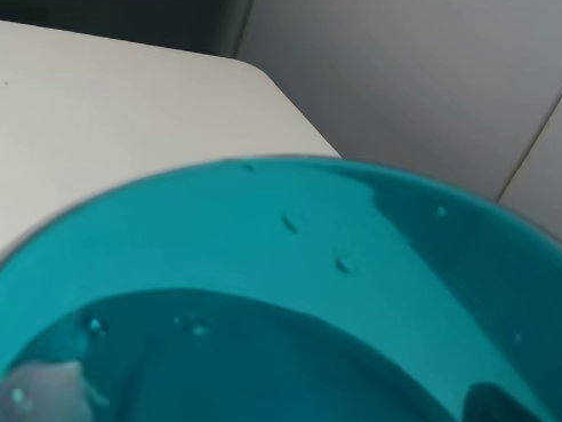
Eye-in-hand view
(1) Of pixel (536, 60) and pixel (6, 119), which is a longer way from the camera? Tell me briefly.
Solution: Pixel (536, 60), I'd say.
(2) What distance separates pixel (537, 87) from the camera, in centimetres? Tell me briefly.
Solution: 50.5 cm.
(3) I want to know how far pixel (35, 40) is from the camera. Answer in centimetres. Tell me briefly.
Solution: Roughly 51.6 cm from the viewpoint.
